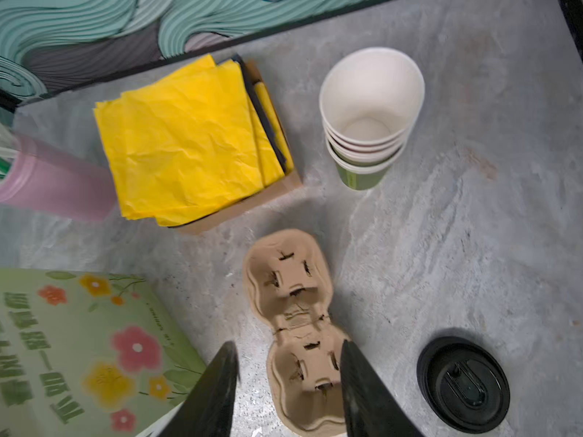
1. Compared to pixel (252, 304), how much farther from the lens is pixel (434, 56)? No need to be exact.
9 centimeters
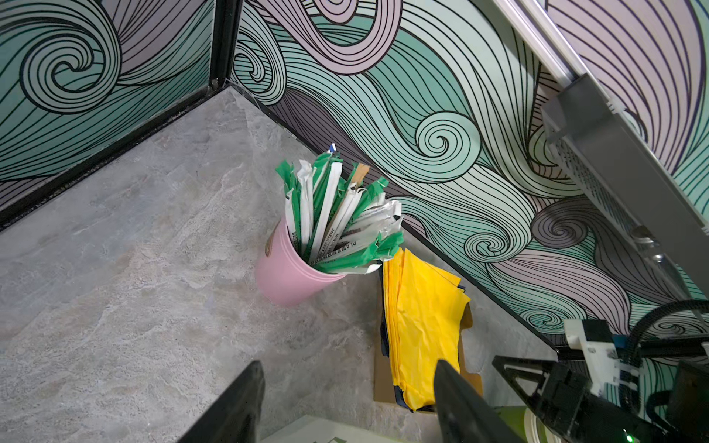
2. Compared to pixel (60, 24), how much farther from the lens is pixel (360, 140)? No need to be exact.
29 centimeters
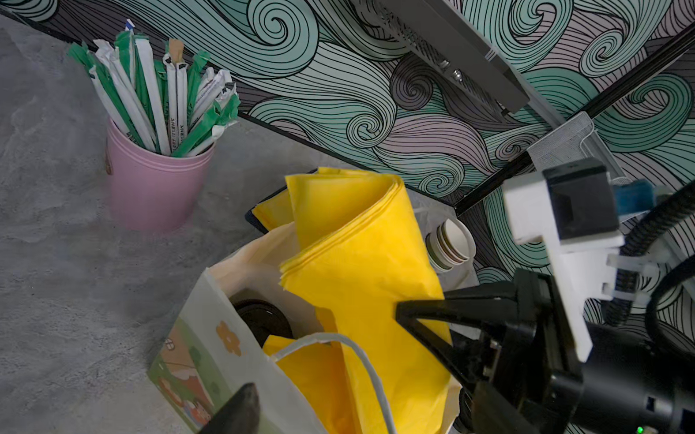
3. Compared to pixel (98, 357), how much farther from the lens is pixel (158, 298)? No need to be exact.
6 centimeters
